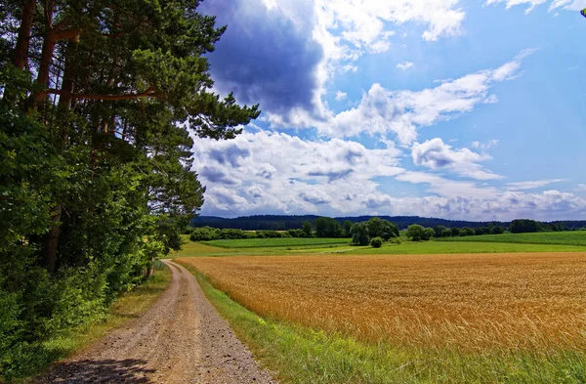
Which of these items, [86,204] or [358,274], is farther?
[358,274]

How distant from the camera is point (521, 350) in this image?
7062 millimetres

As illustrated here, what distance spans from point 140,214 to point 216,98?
8035 millimetres

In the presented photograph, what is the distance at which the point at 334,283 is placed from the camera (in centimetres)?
2742

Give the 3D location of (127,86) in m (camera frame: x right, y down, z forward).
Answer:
(-6.70, -4.27, 12.95)

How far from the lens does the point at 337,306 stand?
1617 cm

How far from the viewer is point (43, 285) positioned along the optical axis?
9141mm

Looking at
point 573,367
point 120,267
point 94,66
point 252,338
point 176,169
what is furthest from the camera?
point 176,169

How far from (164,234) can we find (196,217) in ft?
14.7

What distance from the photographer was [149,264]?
95.6 ft

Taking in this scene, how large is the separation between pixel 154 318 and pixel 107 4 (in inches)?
471

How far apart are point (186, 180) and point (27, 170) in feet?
51.9

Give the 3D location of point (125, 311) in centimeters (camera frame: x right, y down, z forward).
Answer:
(-822, 585, 1570)

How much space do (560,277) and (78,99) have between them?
119ft

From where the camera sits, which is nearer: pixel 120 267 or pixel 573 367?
pixel 573 367

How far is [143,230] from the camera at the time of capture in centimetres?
1631

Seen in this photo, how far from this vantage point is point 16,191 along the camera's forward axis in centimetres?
598

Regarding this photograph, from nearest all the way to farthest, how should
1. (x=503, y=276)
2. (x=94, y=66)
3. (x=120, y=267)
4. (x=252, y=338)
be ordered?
(x=252, y=338) → (x=94, y=66) → (x=120, y=267) → (x=503, y=276)

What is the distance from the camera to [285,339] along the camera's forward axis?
9.12 m

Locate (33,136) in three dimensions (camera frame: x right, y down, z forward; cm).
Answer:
(-544, -117, 671)

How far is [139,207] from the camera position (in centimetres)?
1509

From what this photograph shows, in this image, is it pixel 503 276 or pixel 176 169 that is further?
pixel 503 276

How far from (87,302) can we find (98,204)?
11.0 ft
